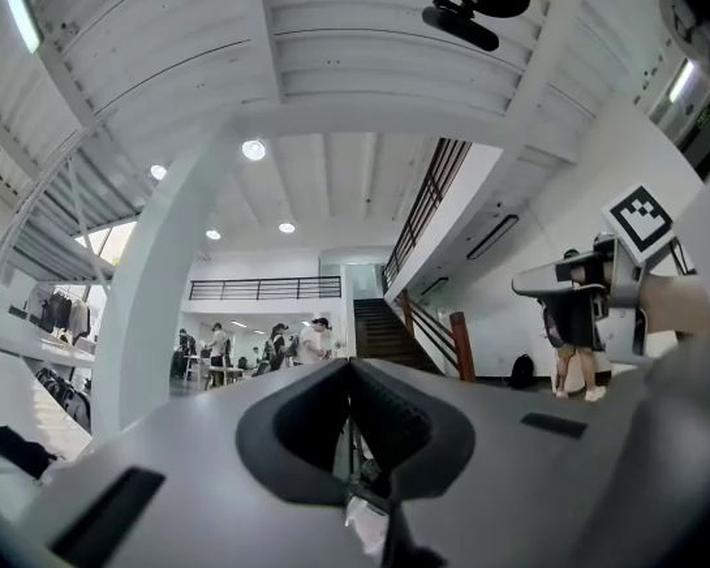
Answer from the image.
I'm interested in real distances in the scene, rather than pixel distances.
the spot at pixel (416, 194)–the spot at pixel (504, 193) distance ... 4.3 m
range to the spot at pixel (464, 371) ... 2.3 m
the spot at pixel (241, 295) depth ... 5.7 m
